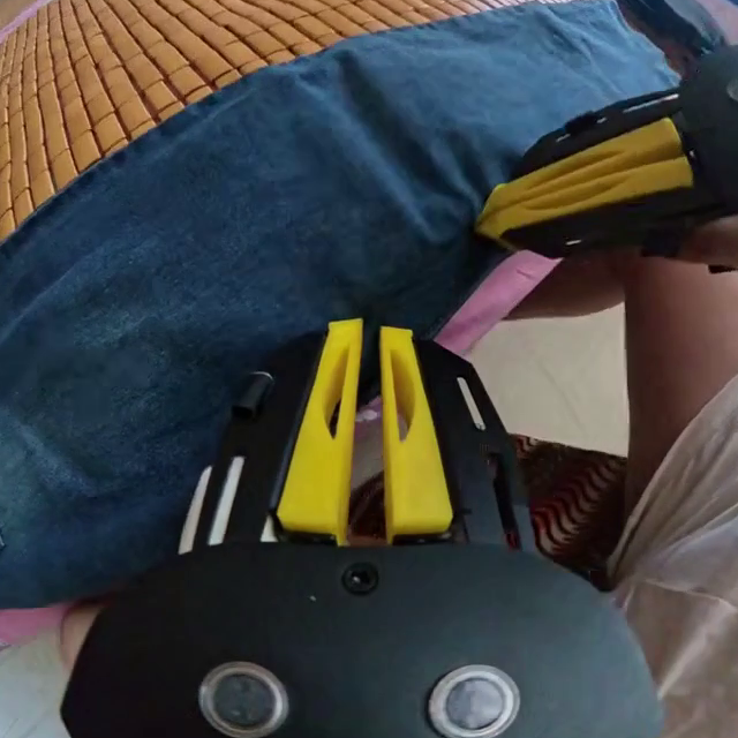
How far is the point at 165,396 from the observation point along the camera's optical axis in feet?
0.533

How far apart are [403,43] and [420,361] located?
0.290 meters

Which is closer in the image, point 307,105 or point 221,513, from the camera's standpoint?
point 221,513

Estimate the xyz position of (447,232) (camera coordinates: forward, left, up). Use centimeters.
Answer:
(18.9, -5.0, 8.5)

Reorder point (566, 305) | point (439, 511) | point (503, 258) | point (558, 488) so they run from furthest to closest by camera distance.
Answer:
1. point (566, 305)
2. point (558, 488)
3. point (503, 258)
4. point (439, 511)

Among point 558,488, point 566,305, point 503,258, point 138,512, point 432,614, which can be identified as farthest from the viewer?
point 566,305

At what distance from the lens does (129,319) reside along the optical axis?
0.519 ft

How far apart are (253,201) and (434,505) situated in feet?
0.608

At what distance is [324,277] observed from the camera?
0.587ft

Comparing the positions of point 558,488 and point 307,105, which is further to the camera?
point 558,488

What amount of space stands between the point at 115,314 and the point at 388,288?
167 millimetres

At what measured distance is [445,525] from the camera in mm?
66

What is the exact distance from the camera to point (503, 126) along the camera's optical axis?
0.193m

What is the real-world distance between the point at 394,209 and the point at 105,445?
0.227 metres

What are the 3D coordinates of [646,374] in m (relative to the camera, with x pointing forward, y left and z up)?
(0.260, -0.281, -0.015)

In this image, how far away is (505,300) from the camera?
0.245m

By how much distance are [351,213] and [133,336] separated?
148 mm

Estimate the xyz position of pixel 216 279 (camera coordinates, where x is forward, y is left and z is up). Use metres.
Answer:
(0.167, 0.087, 0.049)

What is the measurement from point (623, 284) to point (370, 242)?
1.230ft

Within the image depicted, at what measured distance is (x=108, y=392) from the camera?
15.4cm

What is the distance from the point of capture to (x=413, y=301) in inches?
7.56

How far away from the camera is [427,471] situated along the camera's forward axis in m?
0.075

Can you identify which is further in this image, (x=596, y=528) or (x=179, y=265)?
(x=596, y=528)
